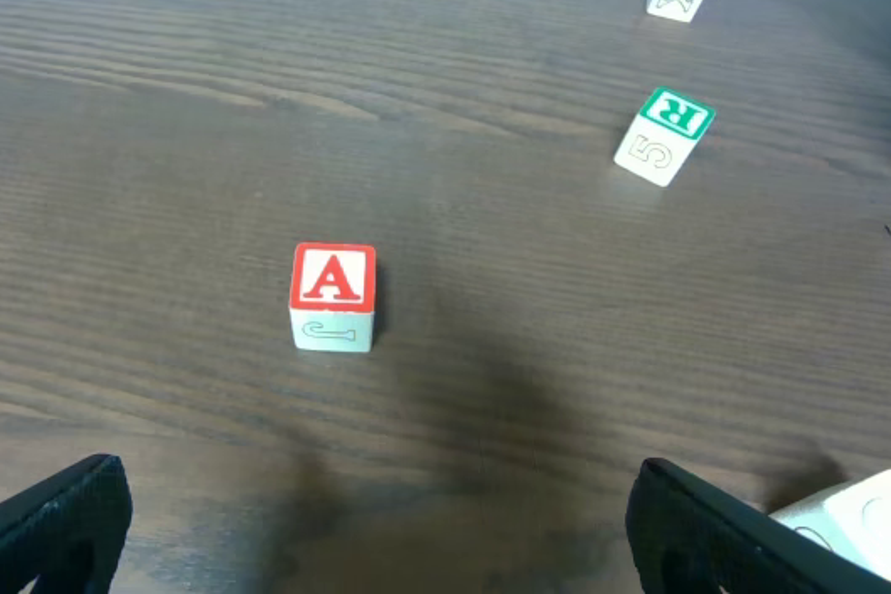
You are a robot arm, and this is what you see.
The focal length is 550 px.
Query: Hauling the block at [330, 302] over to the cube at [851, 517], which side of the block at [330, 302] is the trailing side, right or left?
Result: left
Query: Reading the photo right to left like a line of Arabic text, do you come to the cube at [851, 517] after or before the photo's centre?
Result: before
